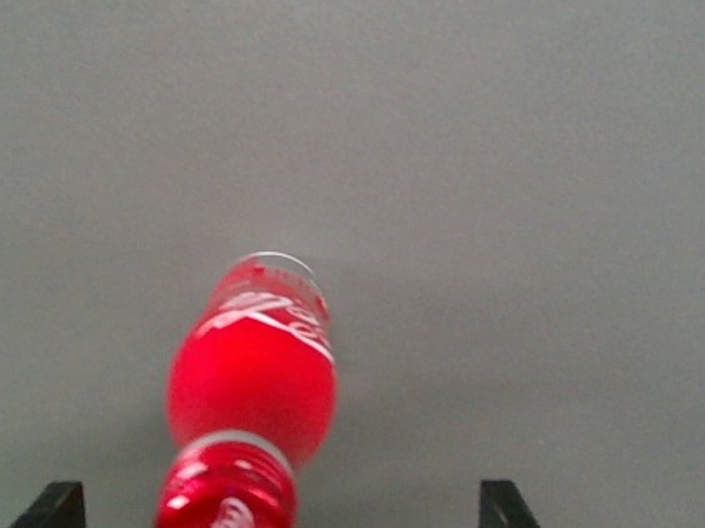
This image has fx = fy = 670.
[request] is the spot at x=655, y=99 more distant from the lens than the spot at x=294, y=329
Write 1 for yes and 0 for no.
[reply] 1
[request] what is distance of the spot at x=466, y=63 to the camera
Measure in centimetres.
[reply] 29.9 cm
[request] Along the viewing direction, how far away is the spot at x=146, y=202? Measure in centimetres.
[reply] 29.6 cm
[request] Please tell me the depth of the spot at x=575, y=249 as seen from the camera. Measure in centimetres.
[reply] 31.9 cm
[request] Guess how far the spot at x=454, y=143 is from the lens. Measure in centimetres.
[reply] 30.5 cm
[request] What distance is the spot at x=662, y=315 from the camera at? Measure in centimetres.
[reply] 33.0 cm
